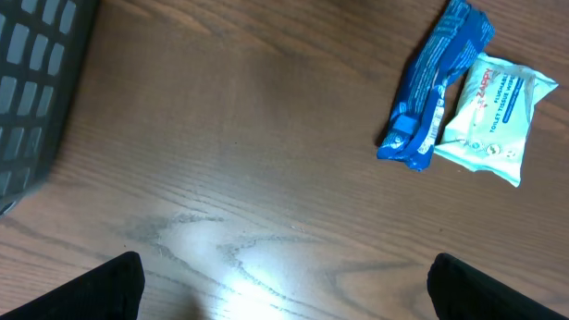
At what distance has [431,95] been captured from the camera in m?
0.287

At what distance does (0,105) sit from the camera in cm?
20.4

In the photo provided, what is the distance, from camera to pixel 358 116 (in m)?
0.322

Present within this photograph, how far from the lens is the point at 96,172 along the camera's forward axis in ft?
1.002

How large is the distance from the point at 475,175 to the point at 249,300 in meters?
0.288

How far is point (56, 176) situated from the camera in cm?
30.2

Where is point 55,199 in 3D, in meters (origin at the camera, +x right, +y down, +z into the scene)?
(-0.234, 0.040, 0.304)

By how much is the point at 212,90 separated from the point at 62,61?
0.130 m

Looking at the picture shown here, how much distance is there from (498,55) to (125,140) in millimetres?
410

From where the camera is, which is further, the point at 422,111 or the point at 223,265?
the point at 223,265

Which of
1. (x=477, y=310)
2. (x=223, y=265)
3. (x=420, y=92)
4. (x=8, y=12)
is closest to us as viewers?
(x=477, y=310)

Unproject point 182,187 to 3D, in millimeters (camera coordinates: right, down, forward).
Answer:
(-106, 28, 313)

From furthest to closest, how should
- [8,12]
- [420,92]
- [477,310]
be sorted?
[420,92]
[8,12]
[477,310]

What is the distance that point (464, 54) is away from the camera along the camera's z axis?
28.8 cm

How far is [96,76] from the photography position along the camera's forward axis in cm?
30.0

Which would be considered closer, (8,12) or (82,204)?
(8,12)

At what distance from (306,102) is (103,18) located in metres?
0.220

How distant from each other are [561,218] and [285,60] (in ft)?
1.205

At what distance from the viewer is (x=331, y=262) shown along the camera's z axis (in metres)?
0.330

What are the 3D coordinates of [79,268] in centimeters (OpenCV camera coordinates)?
(-21.5, 11.4, 31.0)

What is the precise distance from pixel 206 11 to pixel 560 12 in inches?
15.15

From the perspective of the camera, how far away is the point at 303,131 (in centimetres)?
31.8

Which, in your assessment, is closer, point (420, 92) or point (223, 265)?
point (420, 92)
